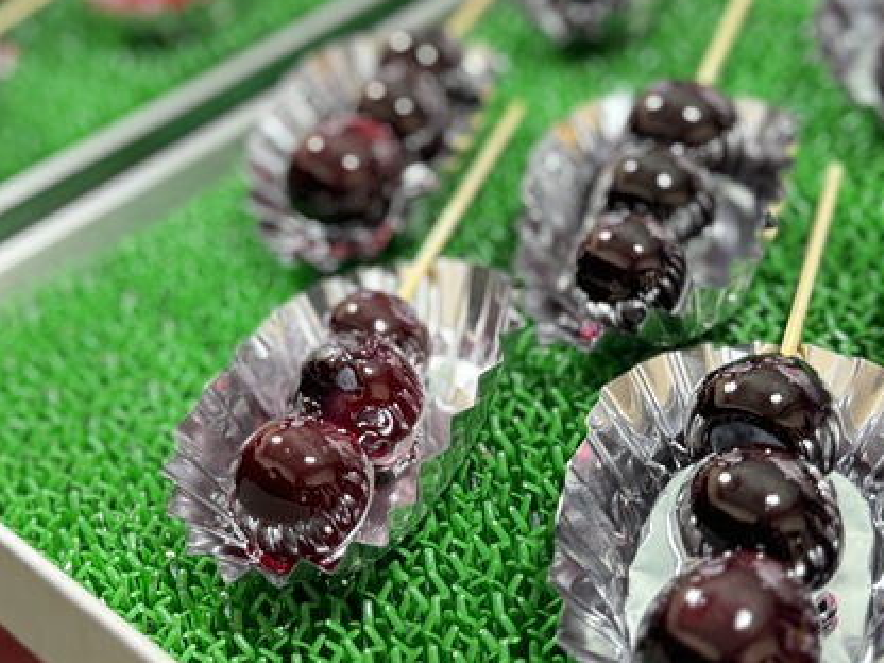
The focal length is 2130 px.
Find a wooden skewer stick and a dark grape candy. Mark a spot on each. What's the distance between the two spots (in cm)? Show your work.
Wooden skewer stick: at (462, 200), depth ≈ 44.7 cm
Dark grape candy: at (729, 649), depth ≈ 33.3 cm
Difference in the image plane ≈ 7.9 cm
Depth difference = 44.7 - 33.3 = 11.4 cm
Distance = sqrt(difference in the image plane^2 + depth difference^2) = sqrt(7.9^2 + 11.4^2) = 13.9 cm
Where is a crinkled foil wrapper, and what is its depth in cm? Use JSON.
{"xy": [649, 555], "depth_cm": 37.4}
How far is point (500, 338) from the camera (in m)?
0.42
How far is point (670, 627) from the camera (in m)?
0.34
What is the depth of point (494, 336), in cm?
42.0
